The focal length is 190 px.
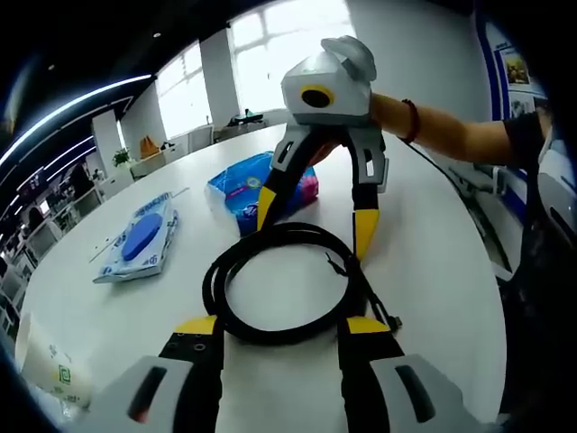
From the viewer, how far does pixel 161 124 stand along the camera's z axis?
3.12m

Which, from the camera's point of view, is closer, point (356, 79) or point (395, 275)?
point (356, 79)

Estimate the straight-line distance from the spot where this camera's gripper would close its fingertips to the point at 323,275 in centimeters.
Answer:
5.1

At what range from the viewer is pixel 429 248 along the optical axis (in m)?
0.16

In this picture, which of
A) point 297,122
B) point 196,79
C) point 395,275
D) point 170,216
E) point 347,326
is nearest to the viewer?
point 347,326

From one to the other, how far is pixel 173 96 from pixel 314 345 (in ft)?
14.42

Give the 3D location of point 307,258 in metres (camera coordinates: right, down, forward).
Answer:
(0.021, 0.027, 0.179)

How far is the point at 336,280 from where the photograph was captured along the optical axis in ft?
0.50

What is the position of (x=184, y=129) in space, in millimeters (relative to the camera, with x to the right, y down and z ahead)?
(-1993, -1976, 3043)

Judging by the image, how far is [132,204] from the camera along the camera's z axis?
1.389 ft

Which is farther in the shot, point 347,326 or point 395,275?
point 395,275

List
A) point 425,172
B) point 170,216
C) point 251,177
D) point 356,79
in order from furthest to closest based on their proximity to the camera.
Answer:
point 425,172, point 170,216, point 251,177, point 356,79

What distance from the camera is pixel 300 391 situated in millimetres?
84

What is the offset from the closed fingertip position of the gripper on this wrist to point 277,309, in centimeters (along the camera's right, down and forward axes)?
(-0.4, 1.0, 1.3)

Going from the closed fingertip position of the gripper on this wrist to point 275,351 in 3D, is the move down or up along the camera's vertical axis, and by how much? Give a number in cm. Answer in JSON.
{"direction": "down", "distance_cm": 3.0}

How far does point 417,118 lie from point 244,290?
0.28 m

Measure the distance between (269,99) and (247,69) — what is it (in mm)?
632

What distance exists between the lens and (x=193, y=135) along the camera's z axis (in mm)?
2146

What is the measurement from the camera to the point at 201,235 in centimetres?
23.3

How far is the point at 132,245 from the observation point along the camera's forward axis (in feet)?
0.70

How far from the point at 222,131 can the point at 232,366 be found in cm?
267.5

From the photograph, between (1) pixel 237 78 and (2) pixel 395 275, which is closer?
(2) pixel 395 275

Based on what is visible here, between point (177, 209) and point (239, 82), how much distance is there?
2.86m

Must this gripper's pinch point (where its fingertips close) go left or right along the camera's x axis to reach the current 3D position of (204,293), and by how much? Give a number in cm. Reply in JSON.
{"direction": "left", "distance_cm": 6.3}

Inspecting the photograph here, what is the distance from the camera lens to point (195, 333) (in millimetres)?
82

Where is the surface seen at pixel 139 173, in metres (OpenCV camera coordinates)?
(-2.415, -0.924, 2.405)

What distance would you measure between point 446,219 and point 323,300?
20.8 cm
